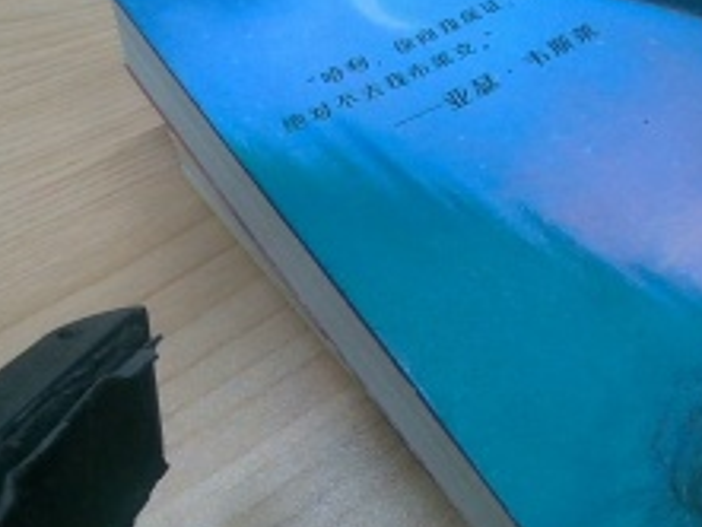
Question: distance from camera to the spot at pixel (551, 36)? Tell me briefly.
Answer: From where the picture was taken, the spot at pixel (551, 36) is about 14.1 centimetres away.

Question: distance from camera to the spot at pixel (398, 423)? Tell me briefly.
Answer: From where the picture was taken, the spot at pixel (398, 423) is about 11.9 centimetres away.

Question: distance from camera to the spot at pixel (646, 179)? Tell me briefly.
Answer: From where the picture was taken, the spot at pixel (646, 179) is about 11.7 centimetres away.

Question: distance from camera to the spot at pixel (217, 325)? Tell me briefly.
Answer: From where the picture was taken, the spot at pixel (217, 325) is about 14.9 centimetres away.

